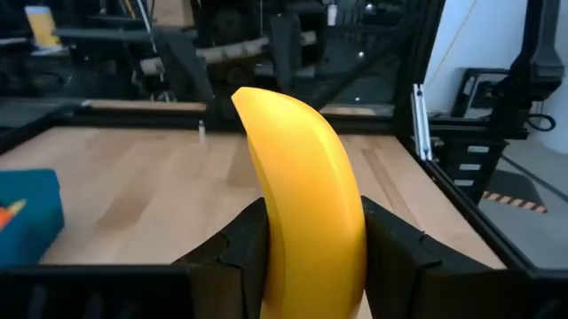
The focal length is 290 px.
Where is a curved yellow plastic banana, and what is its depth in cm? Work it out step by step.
Position in the image: (316, 220)
Edge pixels: (267, 206), (359, 194)
Size in pixels = sqrt((359 - 267)^2 + (206 - 194)^2) = 93 px
True size: about 2.7 cm
Depth = focal length * true size / size in pixels = 290 * 2.7 / 93 = 8.4 cm
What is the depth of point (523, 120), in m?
0.591
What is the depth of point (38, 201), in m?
0.285
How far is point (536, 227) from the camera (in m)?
1.580
